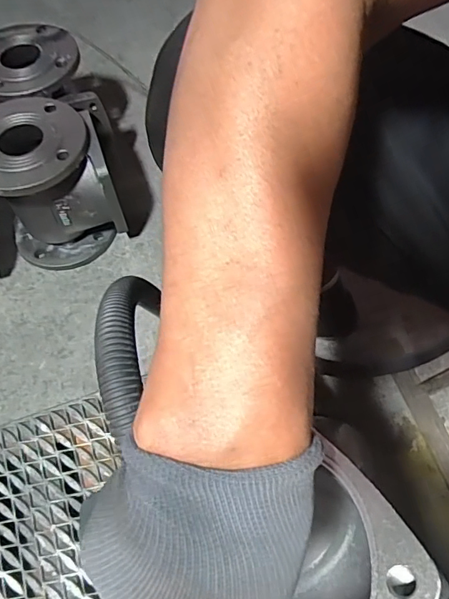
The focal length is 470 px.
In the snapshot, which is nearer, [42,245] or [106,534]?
[106,534]

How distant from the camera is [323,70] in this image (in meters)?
0.181

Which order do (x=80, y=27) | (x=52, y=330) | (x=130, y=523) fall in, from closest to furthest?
(x=130, y=523) → (x=52, y=330) → (x=80, y=27)

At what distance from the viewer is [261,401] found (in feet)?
0.528

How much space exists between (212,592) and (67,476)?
0.329 metres

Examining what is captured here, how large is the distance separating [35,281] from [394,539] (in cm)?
71.2

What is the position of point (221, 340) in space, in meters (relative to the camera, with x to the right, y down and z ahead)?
(-0.001, 0.015, 0.167)

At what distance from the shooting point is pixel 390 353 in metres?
0.679

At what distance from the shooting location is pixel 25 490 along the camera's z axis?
449mm

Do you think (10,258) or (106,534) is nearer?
(106,534)

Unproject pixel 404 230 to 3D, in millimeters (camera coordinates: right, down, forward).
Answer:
(126, -48, 332)

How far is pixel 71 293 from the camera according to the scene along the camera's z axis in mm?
774

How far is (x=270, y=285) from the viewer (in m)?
0.171

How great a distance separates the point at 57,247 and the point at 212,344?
0.682 meters

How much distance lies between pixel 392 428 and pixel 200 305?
22.19 inches

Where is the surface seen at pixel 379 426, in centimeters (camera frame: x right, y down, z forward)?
(21.7, 17.8, 65.3)

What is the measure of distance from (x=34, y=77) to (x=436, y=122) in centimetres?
62.4

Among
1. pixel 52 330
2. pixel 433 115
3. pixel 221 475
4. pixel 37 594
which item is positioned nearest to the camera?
pixel 221 475

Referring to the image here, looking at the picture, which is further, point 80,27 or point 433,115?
point 80,27

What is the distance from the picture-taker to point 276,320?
0.168m

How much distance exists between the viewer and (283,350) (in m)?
0.167

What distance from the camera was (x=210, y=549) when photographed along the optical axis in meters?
0.165

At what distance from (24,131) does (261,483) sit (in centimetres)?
66.8
